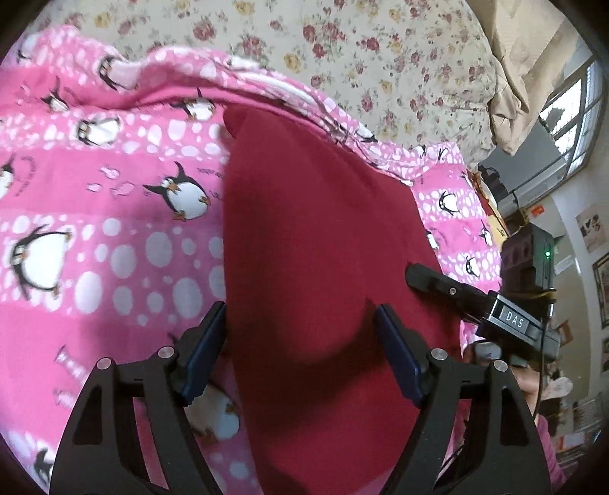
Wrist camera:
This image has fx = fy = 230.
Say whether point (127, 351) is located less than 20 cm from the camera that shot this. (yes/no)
Yes.
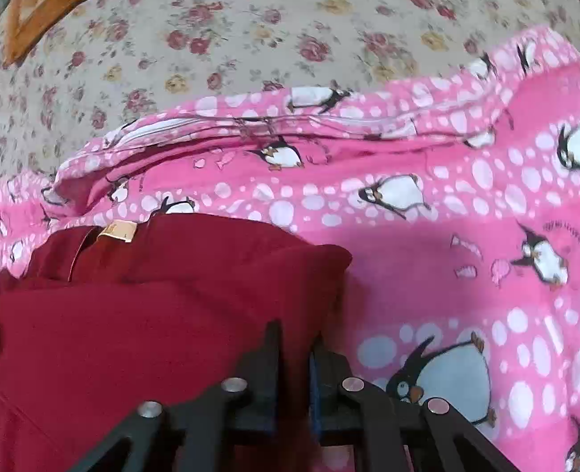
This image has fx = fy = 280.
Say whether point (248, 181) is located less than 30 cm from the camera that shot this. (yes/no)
Yes.
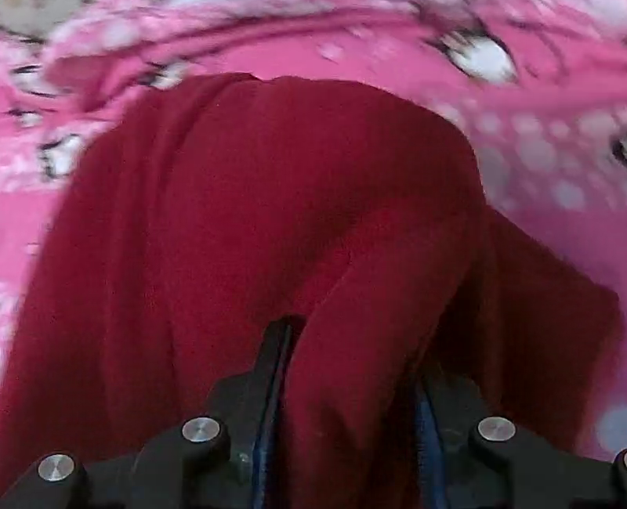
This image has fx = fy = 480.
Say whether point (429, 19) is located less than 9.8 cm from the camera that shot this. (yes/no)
No.
